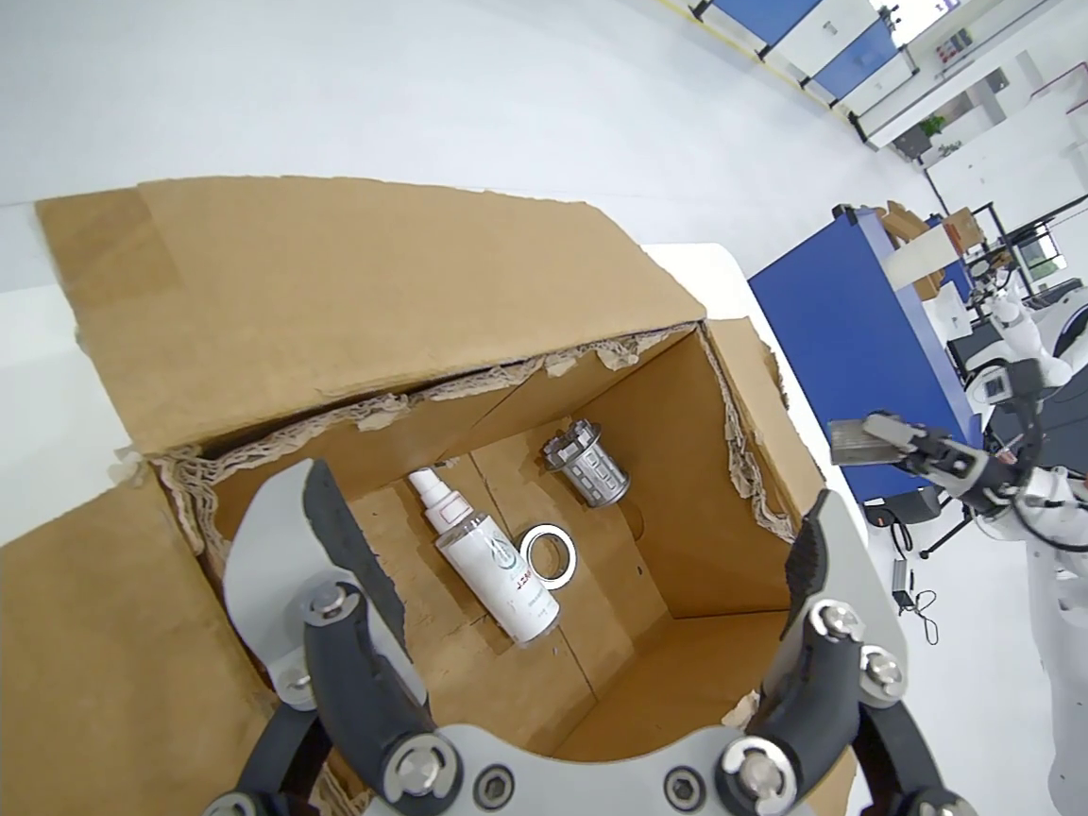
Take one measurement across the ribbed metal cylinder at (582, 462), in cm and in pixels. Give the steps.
True size ≈ 7.1 cm
Endpoints: (564, 431), (609, 506)
Apparent size = sqrt((609 - 564)^2 + (506 - 431)^2) = 87 px
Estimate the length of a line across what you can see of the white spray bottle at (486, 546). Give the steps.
True size ≈ 3.8 cm
Endpoints: (456, 570), (503, 533)
Apparent size = sqrt((503 - 456)^2 + (570 - 533)^2) = 60 px
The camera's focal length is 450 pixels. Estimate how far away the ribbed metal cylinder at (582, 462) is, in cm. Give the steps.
Distance from the camera = focal length * true size / apparent size = 450 * 7.1 / 87 = 36.7 cm
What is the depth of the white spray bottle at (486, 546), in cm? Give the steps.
Distance from the camera = focal length * true size / apparent size = 450 * 3.8 / 60 = 28.5 cm
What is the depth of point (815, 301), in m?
1.00
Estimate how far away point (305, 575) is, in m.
0.08
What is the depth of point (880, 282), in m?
0.91
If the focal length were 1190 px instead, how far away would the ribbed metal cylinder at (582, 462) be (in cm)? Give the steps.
Distance from the camera = focal length * true size / apparent size = 1190 * 7.1 / 87 = 97.1 cm
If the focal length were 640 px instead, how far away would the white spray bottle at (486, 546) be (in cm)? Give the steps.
Distance from the camera = focal length * true size / apparent size = 640 * 3.8 / 60 = 40.5 cm
